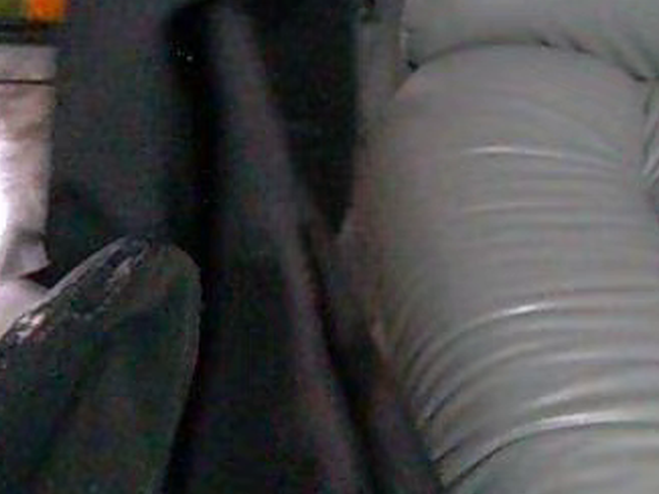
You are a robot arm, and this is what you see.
Measured from the camera, the surface at (574, 248) is 54 centimetres away.
The range from the camera to the surface at (552, 118) is 63 centimetres.
Measured from the camera, the closer of the surface at (518, 256) and the surface at (449, 29) is the surface at (518, 256).
Measured from the camera, the surface at (574, 165) is 60 centimetres away.
Of the surface at (408, 345) and the surface at (491, 440), the camera is farther from the surface at (408, 345).
A string stretched from the surface at (491, 440) to the surface at (449, 29) would measure 37 centimetres.
